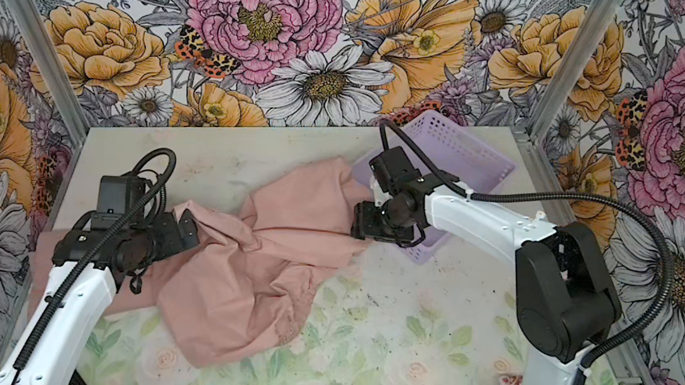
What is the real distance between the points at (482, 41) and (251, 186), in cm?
62.0
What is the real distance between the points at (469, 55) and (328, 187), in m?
0.473
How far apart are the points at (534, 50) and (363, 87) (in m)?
0.399
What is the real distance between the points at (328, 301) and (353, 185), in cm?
24.5
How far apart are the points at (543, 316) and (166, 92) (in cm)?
96.0
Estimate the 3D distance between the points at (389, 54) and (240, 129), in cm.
41.9
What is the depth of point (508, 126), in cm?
127.5
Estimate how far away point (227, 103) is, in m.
1.217
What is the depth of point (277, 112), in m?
1.237
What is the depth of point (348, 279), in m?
0.964
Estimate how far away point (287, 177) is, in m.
1.056
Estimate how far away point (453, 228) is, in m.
0.658
